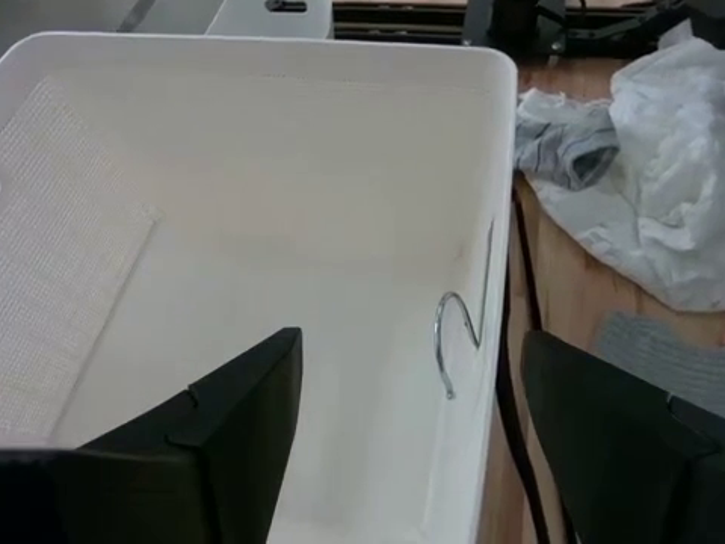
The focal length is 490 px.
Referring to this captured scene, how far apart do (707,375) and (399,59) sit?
35.7 centimetres

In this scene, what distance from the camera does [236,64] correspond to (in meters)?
0.352

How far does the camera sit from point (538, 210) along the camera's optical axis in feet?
1.644

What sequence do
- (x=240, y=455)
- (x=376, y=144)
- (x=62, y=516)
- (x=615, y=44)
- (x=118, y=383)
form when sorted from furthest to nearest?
(x=615, y=44), (x=118, y=383), (x=376, y=144), (x=240, y=455), (x=62, y=516)

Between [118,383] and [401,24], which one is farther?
[401,24]

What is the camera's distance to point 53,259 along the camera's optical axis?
41.2 centimetres

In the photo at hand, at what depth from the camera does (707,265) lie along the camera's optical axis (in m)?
0.413

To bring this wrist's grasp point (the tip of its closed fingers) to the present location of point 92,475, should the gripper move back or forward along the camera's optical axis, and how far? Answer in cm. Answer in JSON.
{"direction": "back", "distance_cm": 7.0}

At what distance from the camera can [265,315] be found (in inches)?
18.38

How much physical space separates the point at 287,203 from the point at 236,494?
1.322 ft

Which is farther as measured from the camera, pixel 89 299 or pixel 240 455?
pixel 89 299

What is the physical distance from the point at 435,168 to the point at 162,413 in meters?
0.338

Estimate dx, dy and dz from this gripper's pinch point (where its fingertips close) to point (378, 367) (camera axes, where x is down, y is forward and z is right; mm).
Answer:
(64, 319, 2)

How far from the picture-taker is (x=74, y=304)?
0.437 metres

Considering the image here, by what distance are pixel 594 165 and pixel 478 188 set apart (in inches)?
5.89

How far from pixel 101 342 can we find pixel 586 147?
19.23 inches

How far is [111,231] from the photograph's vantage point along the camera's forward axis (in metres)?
0.468

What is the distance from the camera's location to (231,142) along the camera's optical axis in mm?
410

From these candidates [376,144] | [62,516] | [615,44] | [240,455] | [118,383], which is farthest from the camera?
[615,44]

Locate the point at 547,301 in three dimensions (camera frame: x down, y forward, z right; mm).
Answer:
(27, 449, 172)

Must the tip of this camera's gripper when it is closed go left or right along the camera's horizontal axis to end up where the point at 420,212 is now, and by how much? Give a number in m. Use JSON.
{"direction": "right", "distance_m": 0.038}

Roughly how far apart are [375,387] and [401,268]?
119mm

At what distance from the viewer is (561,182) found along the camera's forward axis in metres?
0.475

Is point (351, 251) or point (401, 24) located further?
point (401, 24)

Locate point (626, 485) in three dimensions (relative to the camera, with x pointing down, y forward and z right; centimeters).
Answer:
(3.1, 7.0, 3.9)

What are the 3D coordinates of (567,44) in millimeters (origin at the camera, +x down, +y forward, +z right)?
(-281, 597, 253)

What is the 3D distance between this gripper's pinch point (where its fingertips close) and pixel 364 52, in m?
0.269
